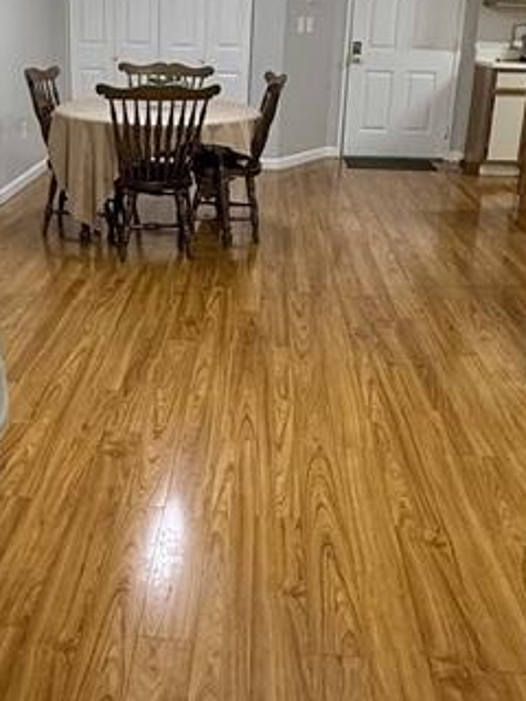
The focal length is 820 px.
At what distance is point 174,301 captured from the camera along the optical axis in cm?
383

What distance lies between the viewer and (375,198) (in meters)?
6.02

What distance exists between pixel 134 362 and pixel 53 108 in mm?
2171

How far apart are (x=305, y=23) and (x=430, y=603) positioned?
547cm

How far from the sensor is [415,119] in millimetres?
7296

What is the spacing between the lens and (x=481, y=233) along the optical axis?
17.4ft

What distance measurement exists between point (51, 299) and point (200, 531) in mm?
1902

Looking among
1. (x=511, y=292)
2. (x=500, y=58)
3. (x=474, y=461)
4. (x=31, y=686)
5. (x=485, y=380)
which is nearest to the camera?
(x=31, y=686)

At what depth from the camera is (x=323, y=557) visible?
217cm

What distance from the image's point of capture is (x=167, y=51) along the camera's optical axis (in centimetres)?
649

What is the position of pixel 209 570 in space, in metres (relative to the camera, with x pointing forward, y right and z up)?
(2.08, -0.14, -0.54)

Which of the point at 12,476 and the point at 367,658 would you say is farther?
the point at 12,476

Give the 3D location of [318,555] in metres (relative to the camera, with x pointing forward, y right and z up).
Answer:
(2.18, 0.13, -0.51)

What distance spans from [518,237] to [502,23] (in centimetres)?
265

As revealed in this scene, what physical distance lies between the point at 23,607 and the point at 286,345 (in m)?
1.79

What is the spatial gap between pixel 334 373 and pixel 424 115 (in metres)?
4.73

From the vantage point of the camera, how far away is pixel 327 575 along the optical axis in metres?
2.11

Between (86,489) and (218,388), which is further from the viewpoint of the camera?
(218,388)

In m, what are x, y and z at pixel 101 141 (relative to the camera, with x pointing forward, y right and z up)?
(4.27, -0.87, 1.14)

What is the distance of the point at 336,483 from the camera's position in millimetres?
2506

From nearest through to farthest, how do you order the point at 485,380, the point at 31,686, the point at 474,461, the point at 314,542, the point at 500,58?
the point at 31,686 < the point at 314,542 < the point at 474,461 < the point at 485,380 < the point at 500,58

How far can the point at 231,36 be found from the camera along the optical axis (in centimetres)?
638

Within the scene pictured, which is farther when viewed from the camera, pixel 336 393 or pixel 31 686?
pixel 336 393
